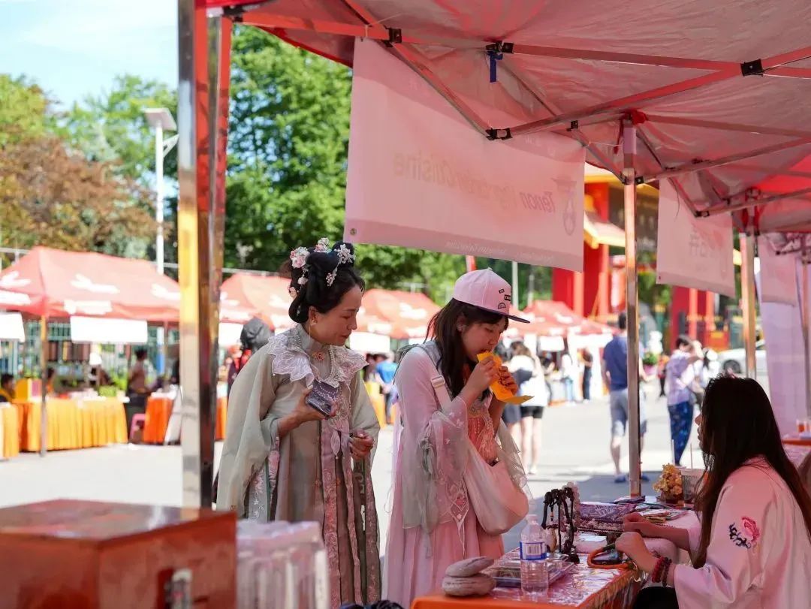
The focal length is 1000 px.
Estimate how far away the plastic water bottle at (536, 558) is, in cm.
299.8
